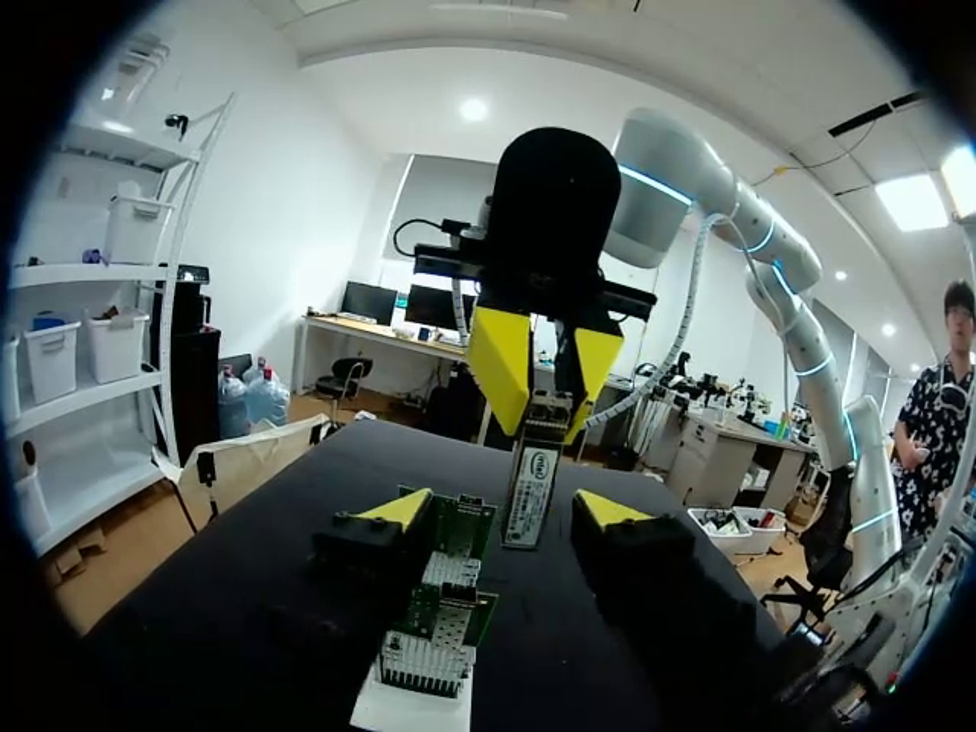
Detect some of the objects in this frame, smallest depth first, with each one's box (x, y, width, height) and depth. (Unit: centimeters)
green circuit board: [390, 584, 109, 63], 11.9 cm
green circuit board: [400, 485, 97, 75], 18.7 cm
white plastic bin: [688, 508, 64, 49], 132.1 cm
white desk: [666, 415, 150, 96], 156.4 cm
black office chair: [316, 357, 58, 68], 188.8 cm
white desk: [293, 316, 172, 77], 236.9 cm
black computer monitor: [406, 285, 68, 44], 273.0 cm
black computer monitor: [340, 282, 58, 44], 294.7 cm

